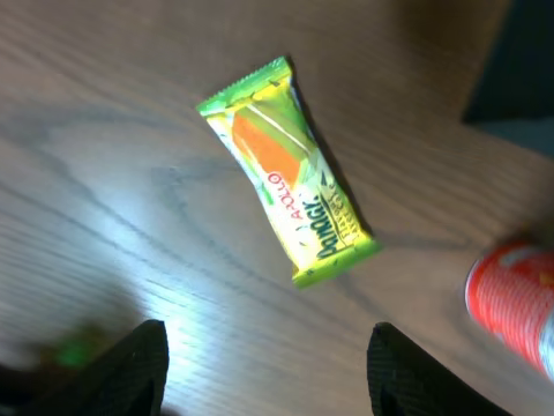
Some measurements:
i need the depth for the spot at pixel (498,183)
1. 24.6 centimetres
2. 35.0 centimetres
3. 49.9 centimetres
1.
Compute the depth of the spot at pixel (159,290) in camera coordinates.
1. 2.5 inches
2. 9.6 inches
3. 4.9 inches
2.
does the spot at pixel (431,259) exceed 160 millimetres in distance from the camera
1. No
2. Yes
2.
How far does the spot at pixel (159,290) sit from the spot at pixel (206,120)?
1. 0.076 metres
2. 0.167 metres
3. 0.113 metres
3.
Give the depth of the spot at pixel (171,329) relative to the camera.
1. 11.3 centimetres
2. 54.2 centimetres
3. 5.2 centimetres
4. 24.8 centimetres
4.
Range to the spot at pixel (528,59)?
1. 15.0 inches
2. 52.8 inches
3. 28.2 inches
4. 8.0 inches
4.
